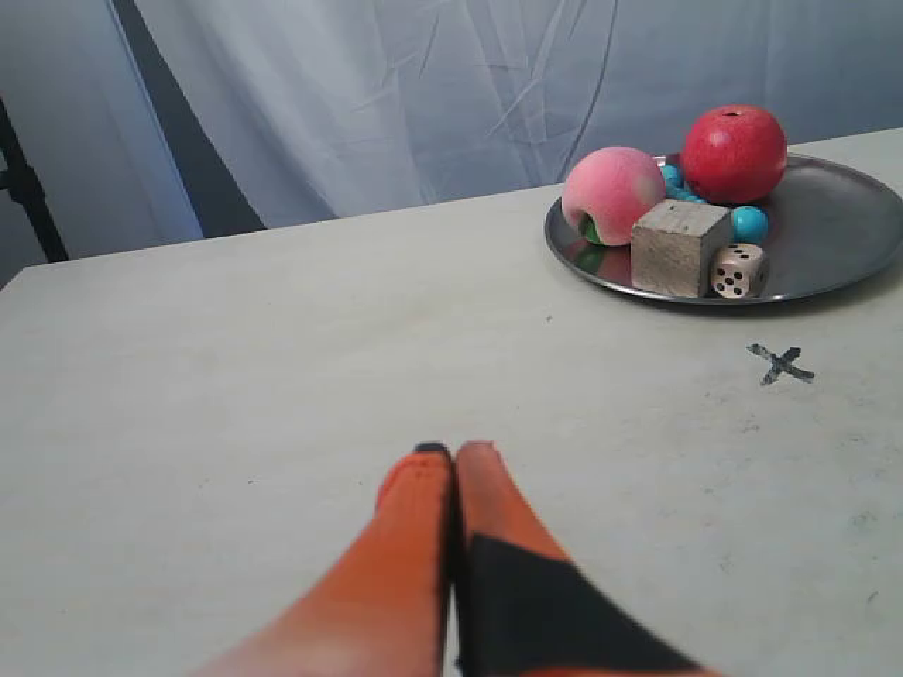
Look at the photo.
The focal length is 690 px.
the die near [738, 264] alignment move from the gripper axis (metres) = right 0.187 and down 0.061
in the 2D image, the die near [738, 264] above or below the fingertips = above
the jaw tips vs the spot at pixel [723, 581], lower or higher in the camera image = higher
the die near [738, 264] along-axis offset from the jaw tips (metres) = 0.335
